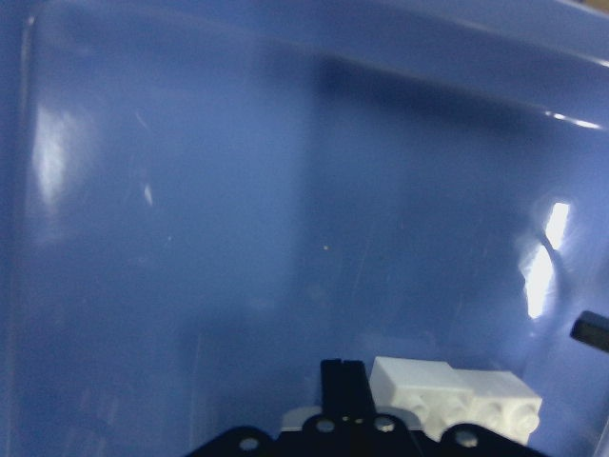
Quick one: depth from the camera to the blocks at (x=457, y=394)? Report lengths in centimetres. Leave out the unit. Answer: 16.1
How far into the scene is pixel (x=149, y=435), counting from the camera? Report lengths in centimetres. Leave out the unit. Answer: 17.0
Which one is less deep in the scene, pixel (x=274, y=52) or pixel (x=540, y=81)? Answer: pixel (x=274, y=52)
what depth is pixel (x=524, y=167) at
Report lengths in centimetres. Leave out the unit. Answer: 17.2
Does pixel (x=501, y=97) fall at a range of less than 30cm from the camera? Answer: Yes.
